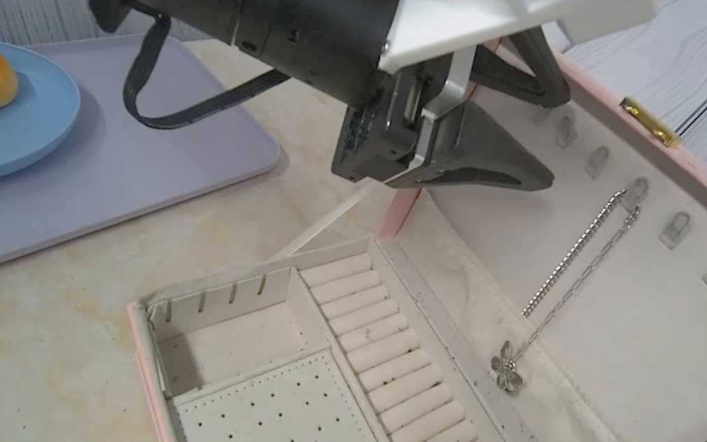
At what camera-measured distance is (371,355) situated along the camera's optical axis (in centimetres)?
30.8

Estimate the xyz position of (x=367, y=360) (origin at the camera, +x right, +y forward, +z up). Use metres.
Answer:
(0.011, 0.305, -0.086)

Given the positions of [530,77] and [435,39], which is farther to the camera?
[530,77]

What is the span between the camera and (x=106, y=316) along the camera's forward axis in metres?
0.37

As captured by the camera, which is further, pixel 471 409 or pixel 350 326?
pixel 350 326

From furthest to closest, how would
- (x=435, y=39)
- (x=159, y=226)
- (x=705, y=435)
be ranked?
(x=159, y=226) → (x=705, y=435) → (x=435, y=39)

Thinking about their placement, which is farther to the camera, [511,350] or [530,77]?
[511,350]

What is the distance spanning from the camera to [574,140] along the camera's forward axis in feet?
0.82

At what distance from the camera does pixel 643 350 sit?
0.22 metres

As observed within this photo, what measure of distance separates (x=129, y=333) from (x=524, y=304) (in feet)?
0.93

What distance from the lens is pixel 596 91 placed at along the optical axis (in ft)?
0.75

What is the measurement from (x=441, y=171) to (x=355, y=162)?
0.04 meters

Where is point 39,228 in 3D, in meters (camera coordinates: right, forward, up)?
(-0.250, 0.407, -0.007)

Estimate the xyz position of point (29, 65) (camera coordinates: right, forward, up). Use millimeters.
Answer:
(-319, 516, 142)

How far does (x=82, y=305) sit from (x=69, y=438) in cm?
9.6

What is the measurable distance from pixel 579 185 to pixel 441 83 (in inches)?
4.49

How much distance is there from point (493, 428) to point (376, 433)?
0.07m

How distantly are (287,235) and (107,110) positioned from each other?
0.774ft

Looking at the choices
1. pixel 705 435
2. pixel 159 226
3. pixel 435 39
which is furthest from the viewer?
pixel 159 226

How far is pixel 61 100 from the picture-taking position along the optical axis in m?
0.49

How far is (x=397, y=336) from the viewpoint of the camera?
1.056 ft

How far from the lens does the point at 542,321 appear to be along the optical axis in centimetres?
27.0

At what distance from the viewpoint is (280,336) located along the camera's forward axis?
1.106ft
